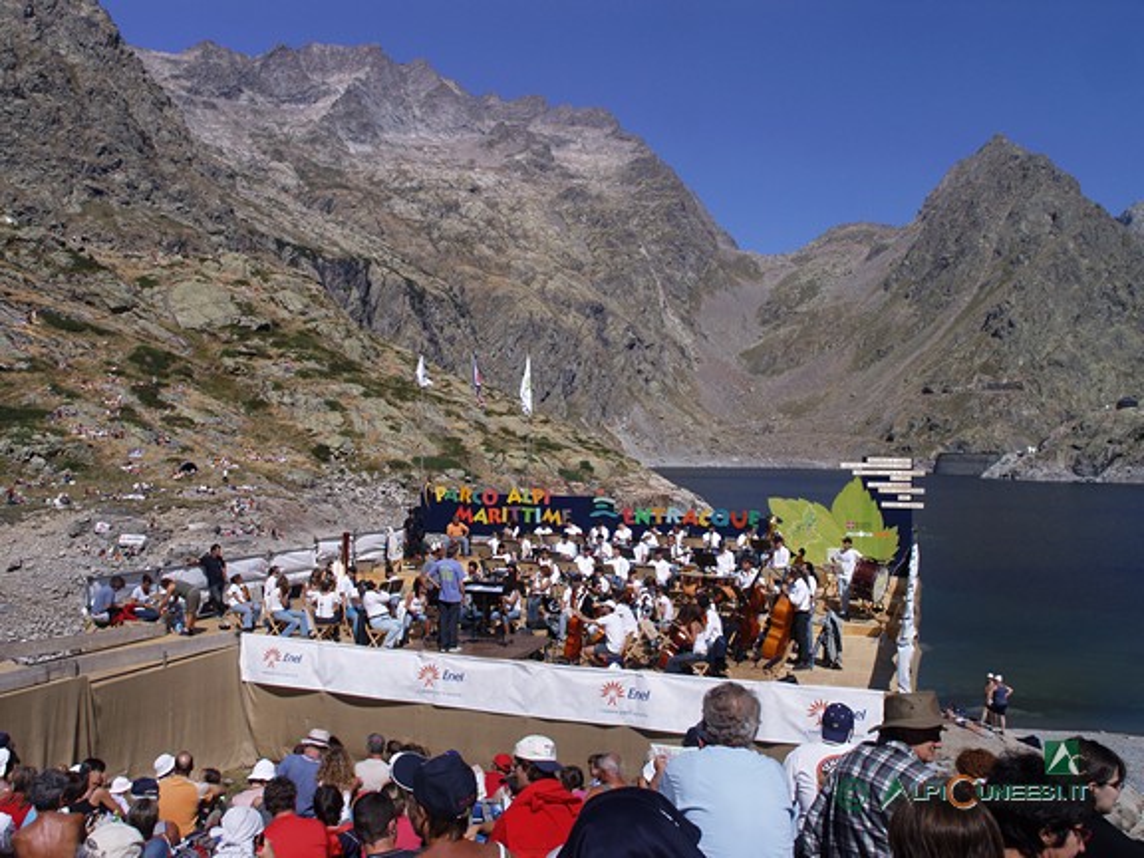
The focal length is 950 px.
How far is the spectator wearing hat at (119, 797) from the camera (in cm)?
875.8
